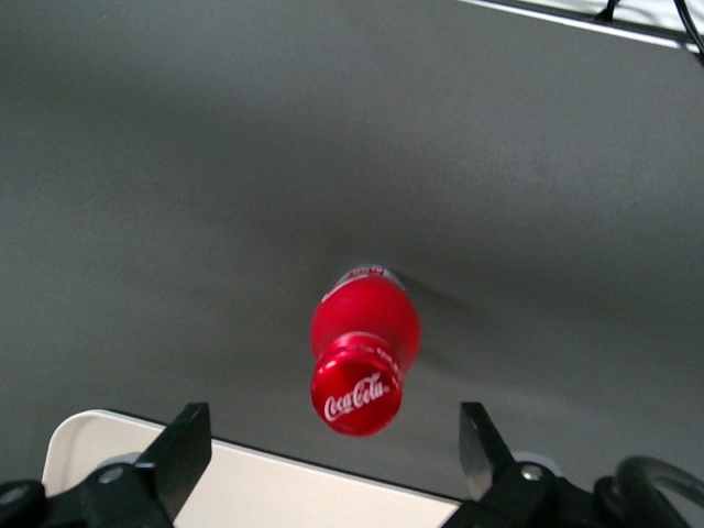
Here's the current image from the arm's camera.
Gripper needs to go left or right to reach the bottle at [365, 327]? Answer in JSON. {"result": "right"}
